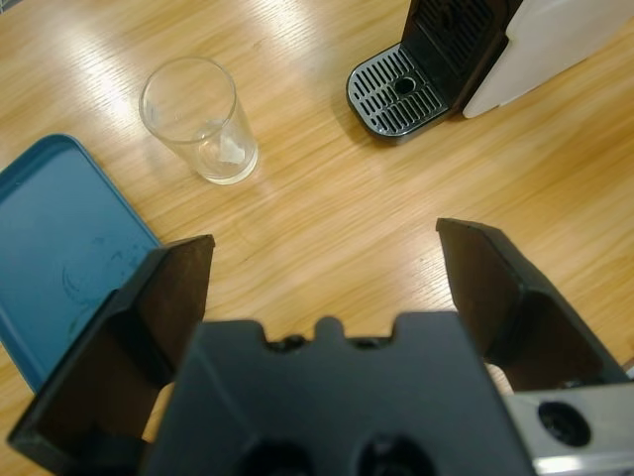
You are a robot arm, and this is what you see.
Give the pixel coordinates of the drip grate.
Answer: (394, 94)
